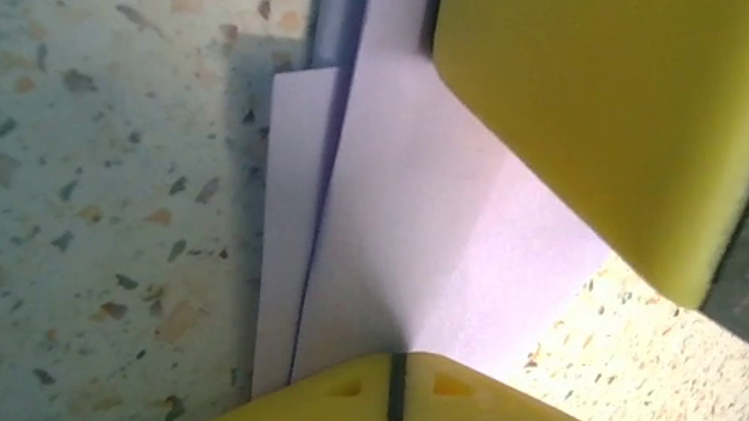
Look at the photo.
What move in the gripper's own frame would carry the fingertips to the paper at (419,257)? Round it. Answer: Right 0 centimetres, up 2 centimetres and forward 1 centimetre.
